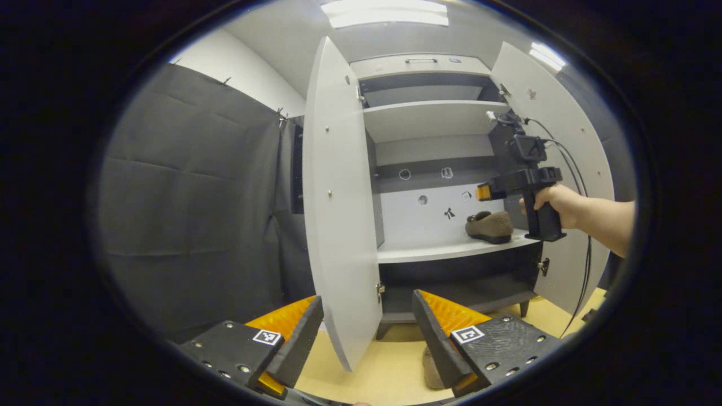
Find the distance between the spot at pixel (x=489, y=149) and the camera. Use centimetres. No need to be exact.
60
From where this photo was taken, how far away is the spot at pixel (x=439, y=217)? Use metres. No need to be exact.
0.67
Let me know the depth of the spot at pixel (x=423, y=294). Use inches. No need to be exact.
5
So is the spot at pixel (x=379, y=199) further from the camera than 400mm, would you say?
Yep.
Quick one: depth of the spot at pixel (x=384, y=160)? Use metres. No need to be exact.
0.73
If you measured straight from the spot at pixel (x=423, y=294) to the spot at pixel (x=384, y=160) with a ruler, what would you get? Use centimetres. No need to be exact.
67
